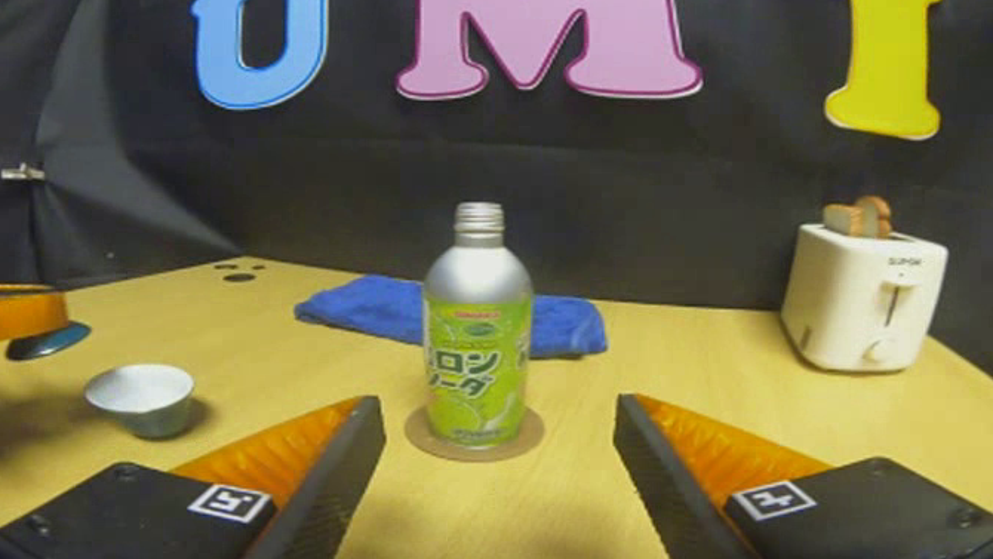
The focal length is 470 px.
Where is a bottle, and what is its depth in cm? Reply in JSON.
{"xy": [477, 289], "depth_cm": 25.8}
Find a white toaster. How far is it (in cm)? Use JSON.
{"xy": [867, 282], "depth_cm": 33.0}
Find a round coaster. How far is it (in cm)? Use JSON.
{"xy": [418, 433], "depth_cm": 29.7}
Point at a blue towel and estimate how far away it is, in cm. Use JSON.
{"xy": [372, 307], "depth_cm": 52.3}
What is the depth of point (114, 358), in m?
0.372
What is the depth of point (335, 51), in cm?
58.8
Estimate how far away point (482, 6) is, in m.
0.516
